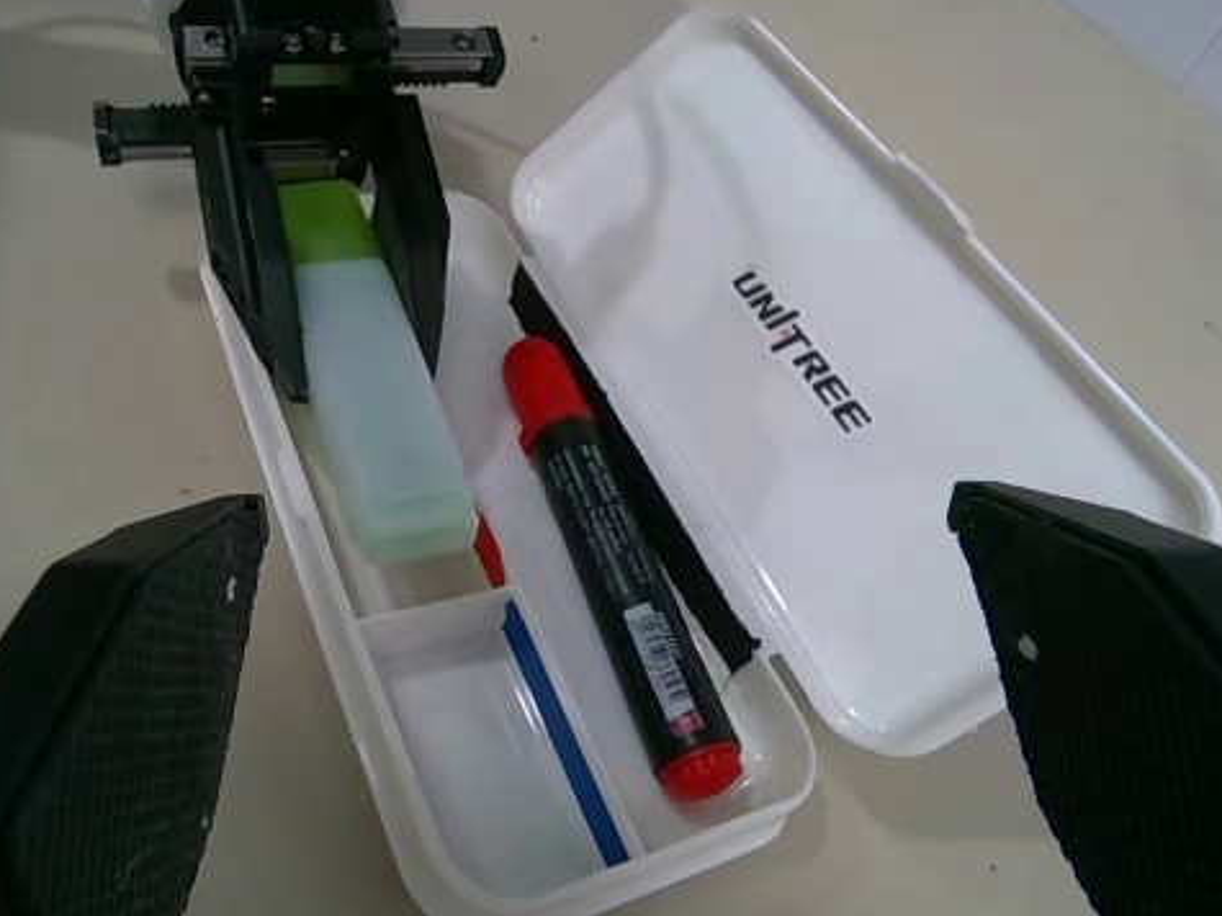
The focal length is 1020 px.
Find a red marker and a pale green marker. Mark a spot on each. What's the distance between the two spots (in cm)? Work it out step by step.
Red marker: at (690, 742), depth ≈ 20.8 cm
Pale green marker: at (394, 456), depth ≈ 22.4 cm
Difference in the image plane ≈ 8.6 cm
Depth difference = 22.4 − 20.8 = 1.6 cm
Distance = √(difference in the image plane² + depth difference²) = √(8.6² + 1.6²) = 8.7 cm
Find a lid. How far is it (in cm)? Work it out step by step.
Location: (806, 340)
Edge pixels: (682, 521), (981, 249)
Span in the image = √((981 − 682)² + (521 − 249)²) = 404 px
Real span ≈ 9.1 cm
Distance = focal length × real span ÷ span in the image = 1020 × 9.1 ÷ 404 = 23.0 cm
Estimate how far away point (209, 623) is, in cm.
8.6
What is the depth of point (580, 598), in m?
0.241
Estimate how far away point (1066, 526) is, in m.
0.084
